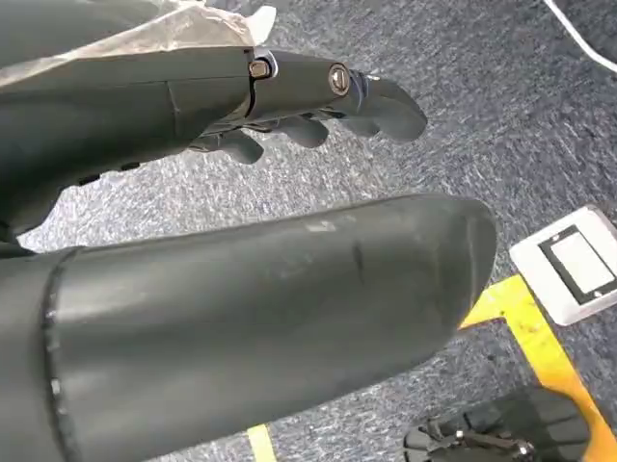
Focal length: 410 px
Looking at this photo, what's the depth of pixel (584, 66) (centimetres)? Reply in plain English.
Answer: The camera sees pixel (584, 66) at a depth of 58.0 centimetres.
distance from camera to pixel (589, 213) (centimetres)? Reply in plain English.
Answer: Pixel (589, 213) sits 54.3 centimetres from the camera.
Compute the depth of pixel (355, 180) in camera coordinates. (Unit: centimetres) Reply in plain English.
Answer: Pixel (355, 180) sits 72.7 centimetres from the camera.
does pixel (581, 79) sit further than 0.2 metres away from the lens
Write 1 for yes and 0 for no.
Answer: 1
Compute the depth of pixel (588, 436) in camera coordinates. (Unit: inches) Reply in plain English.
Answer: Pixel (588, 436) is at a depth of 19.4 inches.
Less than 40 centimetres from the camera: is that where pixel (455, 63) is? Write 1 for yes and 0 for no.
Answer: 0
